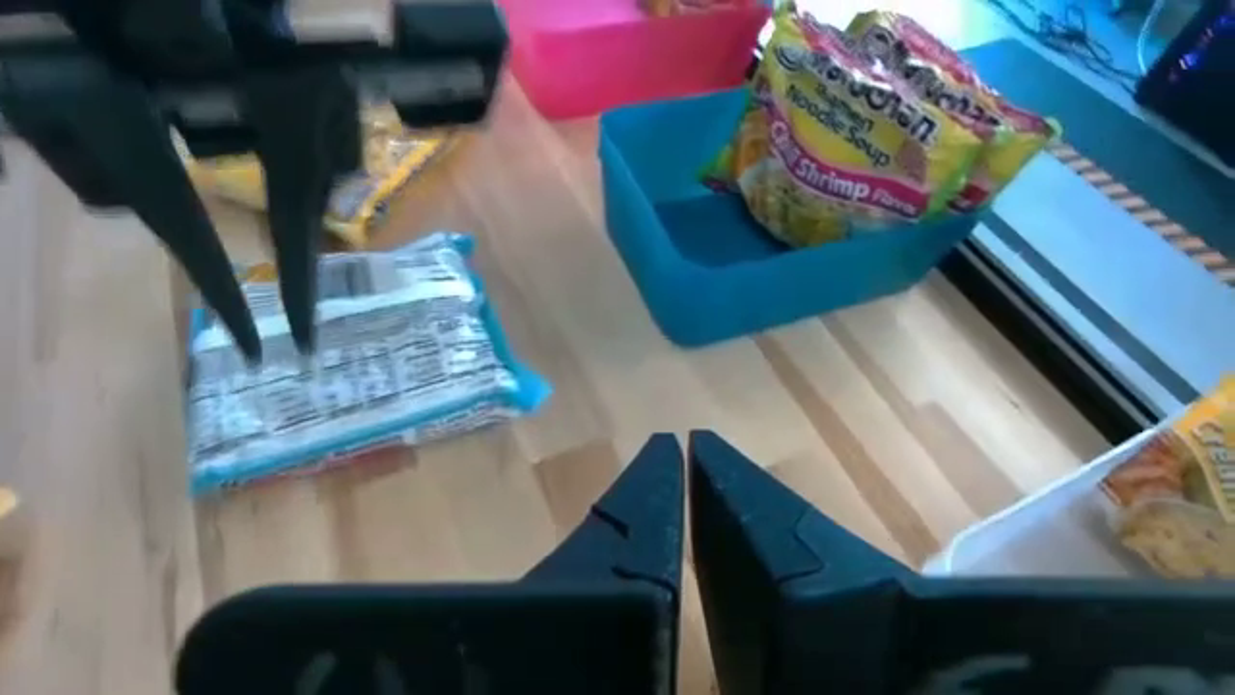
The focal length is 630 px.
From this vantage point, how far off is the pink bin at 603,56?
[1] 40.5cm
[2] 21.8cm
[1]
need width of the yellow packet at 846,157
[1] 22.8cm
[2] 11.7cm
[2]
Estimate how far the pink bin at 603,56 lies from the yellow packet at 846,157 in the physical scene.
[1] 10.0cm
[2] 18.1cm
[2]
